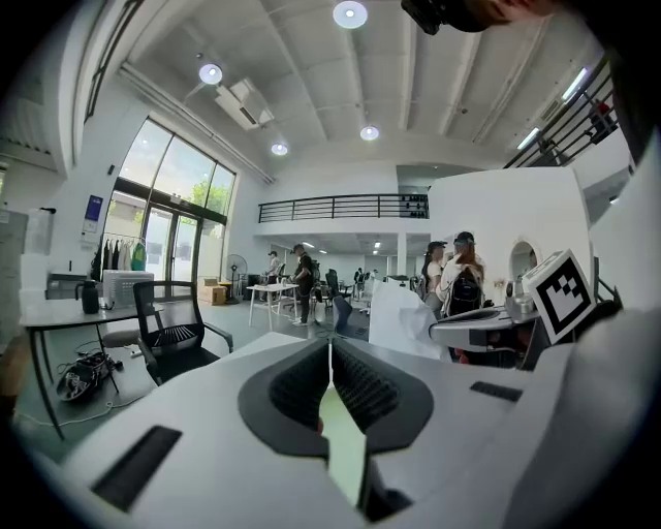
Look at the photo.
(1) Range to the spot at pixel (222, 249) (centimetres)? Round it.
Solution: 489 centimetres
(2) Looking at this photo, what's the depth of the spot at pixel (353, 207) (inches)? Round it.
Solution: 209 inches
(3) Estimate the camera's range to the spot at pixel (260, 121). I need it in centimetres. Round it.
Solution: 367 centimetres
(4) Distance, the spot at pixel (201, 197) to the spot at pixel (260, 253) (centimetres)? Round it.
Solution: 316 centimetres
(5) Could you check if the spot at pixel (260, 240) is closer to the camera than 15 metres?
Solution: yes
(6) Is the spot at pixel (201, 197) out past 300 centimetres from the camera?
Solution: yes
